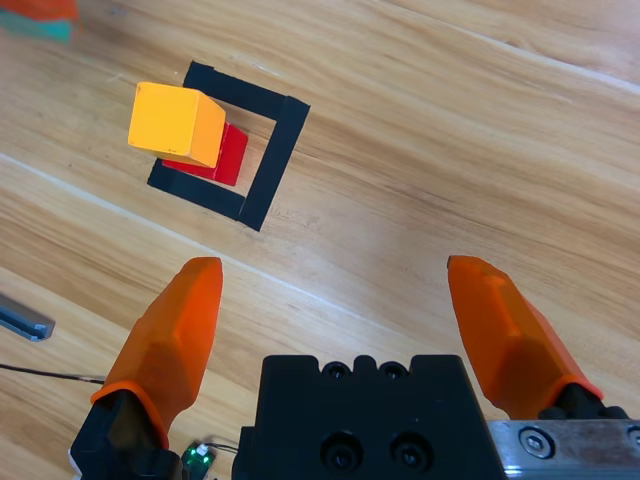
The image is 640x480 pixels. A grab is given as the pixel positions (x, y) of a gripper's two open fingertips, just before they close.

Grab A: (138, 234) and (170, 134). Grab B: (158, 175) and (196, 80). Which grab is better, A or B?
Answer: B

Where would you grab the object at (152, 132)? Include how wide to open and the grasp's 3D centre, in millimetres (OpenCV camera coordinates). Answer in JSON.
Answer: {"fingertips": [[170, 182], [203, 78]], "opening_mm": 70, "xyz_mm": [-87, -76, 255]}

